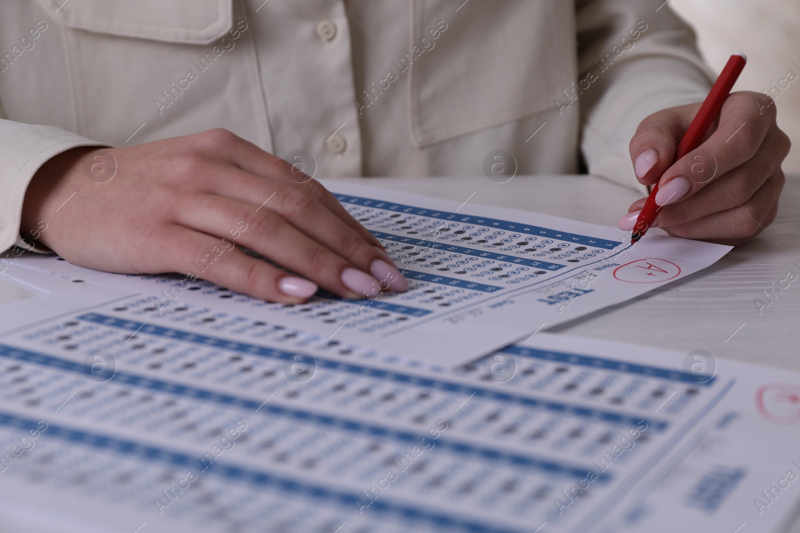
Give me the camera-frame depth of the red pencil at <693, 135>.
About 46.6 cm.
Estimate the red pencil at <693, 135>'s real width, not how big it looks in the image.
About 0.8 cm.
